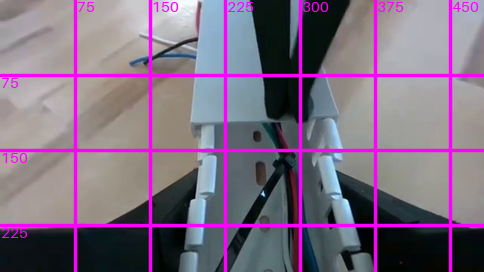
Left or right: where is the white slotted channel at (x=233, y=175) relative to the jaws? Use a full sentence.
For alignment with the white slotted channel at (x=233, y=175), the direction of travel is left.

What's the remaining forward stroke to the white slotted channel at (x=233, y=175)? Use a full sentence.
The fingertips would draw level with the white slotted channel at (x=233, y=175) after a forward move of 0.8 cm.

